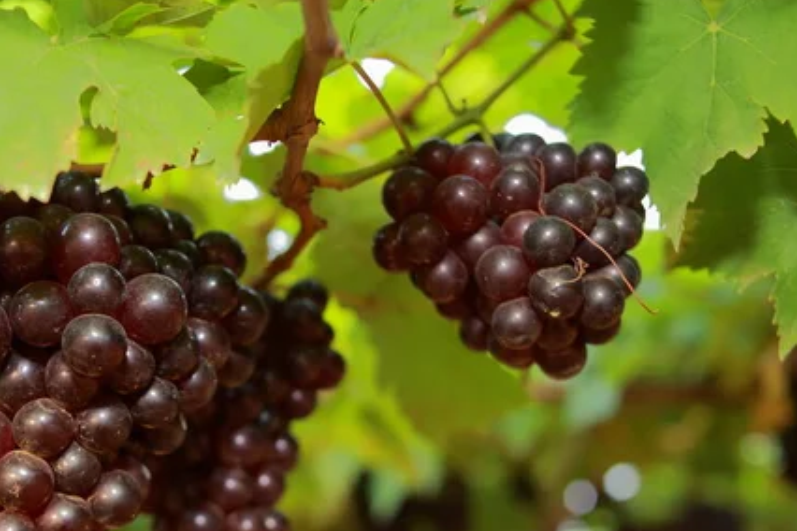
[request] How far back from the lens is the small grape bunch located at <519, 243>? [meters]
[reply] 0.583m
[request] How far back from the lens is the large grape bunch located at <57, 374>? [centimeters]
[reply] 53.7cm
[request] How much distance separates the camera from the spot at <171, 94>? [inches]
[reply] 21.4in
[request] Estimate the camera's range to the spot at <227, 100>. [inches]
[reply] 22.2in
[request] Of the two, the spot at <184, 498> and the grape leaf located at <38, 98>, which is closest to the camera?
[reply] The grape leaf located at <38, 98>
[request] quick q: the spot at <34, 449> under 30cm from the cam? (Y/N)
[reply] N
